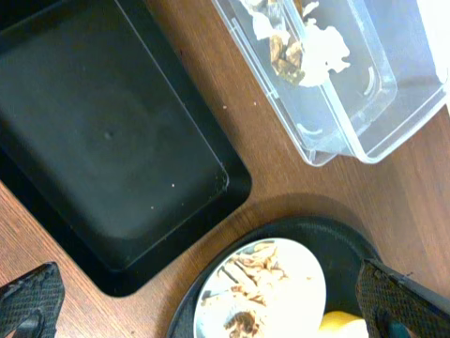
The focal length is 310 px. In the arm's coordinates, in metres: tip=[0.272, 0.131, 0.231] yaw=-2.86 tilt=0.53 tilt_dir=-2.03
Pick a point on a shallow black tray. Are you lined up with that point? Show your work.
Shallow black tray: at (52, 78)
Spot straight below the gripper: (128, 185)
Gap right in the image ~ -0.068 m
Gap up in the image ~ 0.104 m
Image right, in the arm's axes = (cos(yaw), sin(yaw)) = (cos(-2.86), sin(-2.86)) = (-0.961, -0.278)
Image up, in the arm's axes = (-sin(yaw), cos(yaw)) = (0.278, -0.961)
Move = gap right * image right + gap up * image up = -0.068 * (-0.961, -0.278) + 0.104 * (0.278, -0.961) = (0.094, -0.081) m
New position = tip + move = (0.272, 0.131) + (0.094, -0.081) = (0.366, 0.050) m
Length of the move = sqrt(0.094**2 + (-0.081)**2) = 0.124 m
Lined up (within 0.02 m)? 0.124 >= 0.02, so no
